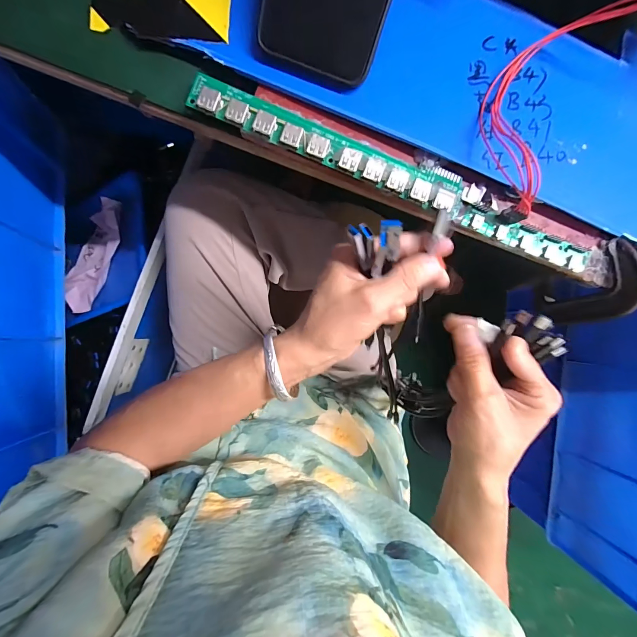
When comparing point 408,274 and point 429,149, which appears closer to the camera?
point 408,274

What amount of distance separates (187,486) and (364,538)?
0.442ft

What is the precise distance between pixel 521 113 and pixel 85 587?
37.4cm

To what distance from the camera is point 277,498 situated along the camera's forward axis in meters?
0.228

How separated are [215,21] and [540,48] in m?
0.229

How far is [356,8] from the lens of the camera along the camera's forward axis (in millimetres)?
195

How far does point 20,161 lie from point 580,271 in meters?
0.608

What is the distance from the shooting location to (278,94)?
226 mm

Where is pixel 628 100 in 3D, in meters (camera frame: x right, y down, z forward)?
(0.233, -0.163, 0.239)

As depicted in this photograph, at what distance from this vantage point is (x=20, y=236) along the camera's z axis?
1.269ft

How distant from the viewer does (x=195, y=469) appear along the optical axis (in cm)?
24.0

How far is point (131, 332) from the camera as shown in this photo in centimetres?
46.5

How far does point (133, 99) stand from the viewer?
22.5cm

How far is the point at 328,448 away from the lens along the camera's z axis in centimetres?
30.8

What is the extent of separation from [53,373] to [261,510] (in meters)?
0.387

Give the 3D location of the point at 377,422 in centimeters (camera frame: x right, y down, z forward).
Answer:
(8.0, 14.0, 42.7)

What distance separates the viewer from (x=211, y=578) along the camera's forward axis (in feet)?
0.526

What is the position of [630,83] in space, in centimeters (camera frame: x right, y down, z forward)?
(23.5, -17.7, 24.0)

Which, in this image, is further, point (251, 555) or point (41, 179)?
point (41, 179)

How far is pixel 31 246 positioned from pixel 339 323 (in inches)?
17.26

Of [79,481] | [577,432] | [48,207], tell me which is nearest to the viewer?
[79,481]

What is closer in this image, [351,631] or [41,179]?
[351,631]

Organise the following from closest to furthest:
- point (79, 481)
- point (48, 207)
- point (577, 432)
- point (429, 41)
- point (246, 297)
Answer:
point (79, 481)
point (429, 41)
point (246, 297)
point (48, 207)
point (577, 432)
